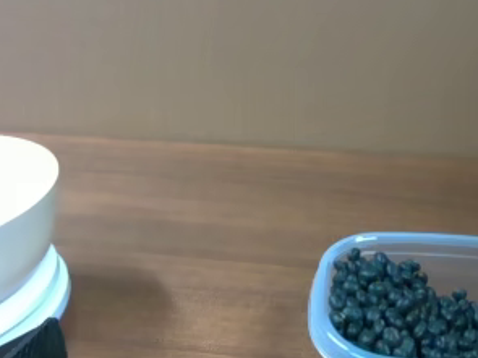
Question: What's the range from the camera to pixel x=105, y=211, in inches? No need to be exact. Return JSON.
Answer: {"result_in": 20}

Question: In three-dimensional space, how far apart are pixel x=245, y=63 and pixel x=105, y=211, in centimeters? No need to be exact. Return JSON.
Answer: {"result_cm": 22}

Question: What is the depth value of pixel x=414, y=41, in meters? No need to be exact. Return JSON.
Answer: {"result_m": 0.55}

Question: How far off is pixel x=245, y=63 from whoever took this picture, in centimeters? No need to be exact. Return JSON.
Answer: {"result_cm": 60}

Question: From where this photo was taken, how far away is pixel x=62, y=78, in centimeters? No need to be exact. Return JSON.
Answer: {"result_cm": 66}

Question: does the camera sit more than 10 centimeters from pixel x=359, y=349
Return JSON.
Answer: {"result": true}

